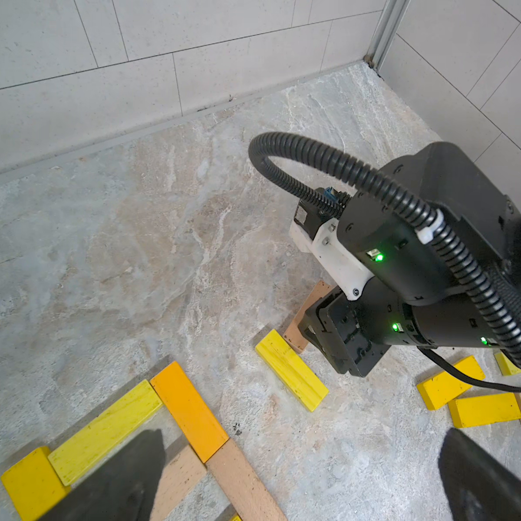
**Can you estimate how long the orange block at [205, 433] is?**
Physically, the orange block at [205, 433] is about 3.4 inches in length.

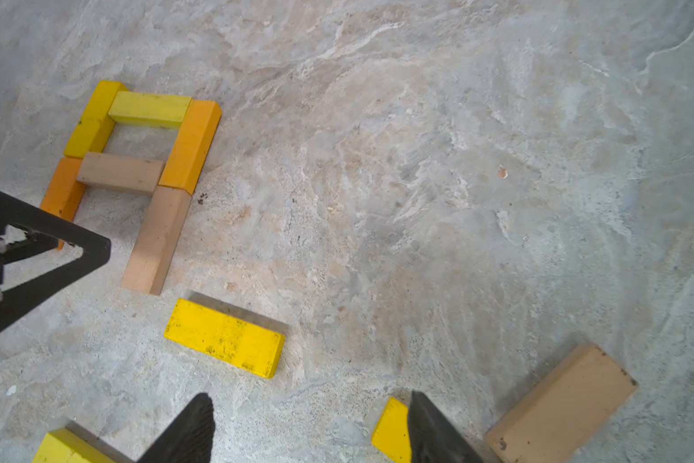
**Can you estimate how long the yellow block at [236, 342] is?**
Physically, the yellow block at [236, 342] is about 3.7 inches in length.

